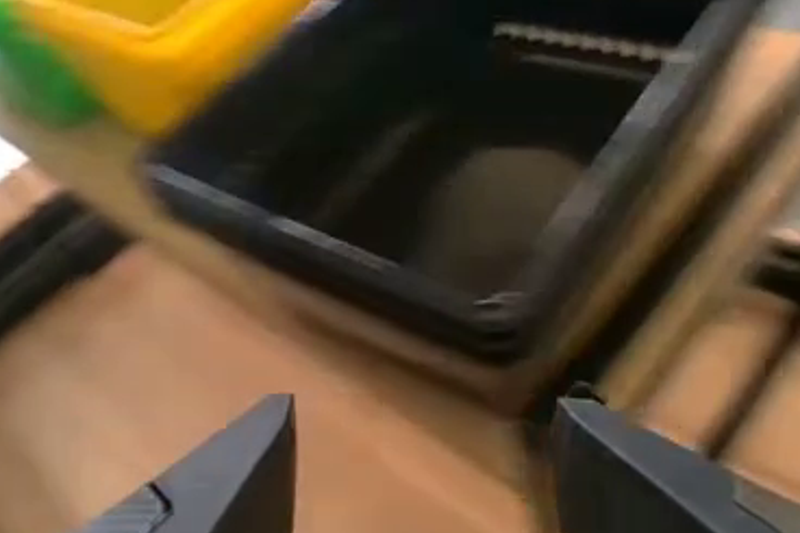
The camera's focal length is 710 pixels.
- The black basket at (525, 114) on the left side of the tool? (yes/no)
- No.
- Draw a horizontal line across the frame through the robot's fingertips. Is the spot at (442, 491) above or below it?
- Below.
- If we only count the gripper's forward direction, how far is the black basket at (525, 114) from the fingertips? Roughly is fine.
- 16 cm.
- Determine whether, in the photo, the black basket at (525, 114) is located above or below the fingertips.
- Above.
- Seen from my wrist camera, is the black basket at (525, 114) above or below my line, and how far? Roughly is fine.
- Up: 3 cm.
